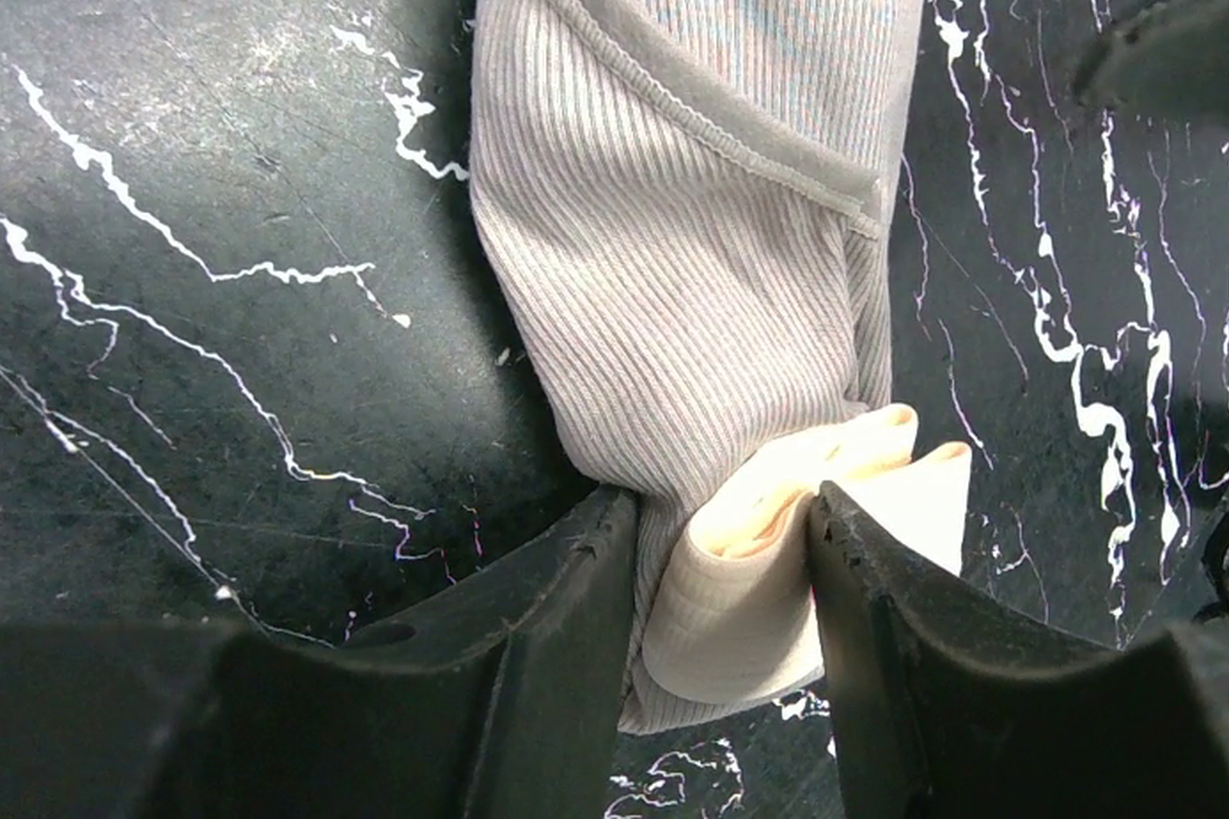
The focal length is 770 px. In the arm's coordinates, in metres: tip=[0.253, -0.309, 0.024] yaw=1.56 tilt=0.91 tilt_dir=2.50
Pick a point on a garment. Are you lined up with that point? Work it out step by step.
Garment: pixel (690, 93)
Where the gripper would land if lowered straight down: (718, 491)
Gap right in the picture ≈ -0.012 m
Gap up in the picture ≈ 0.071 m
Picture right, in the arm's axes = (cos(yaw), sin(yaw)) = (cos(1.56), sin(1.56)) = (0.011, 1.000)
Picture up, in the arm's axes = (-sin(yaw), cos(yaw)) = (-1.000, 0.011)
Move = gap right × picture right + gap up × picture up = -0.012 × (0.011, 1.000) + 0.071 × (-1.000, 0.011) = (-0.071, -0.011) m
New position = tip + move = (0.253, -0.309) + (-0.071, -0.011) = (0.182, -0.320) m
Length of the move = √((-0.071)² + (-0.011)²) = 0.072 m
Lined up (within 0.02 m)? 0.072 ≥ 0.02, so no
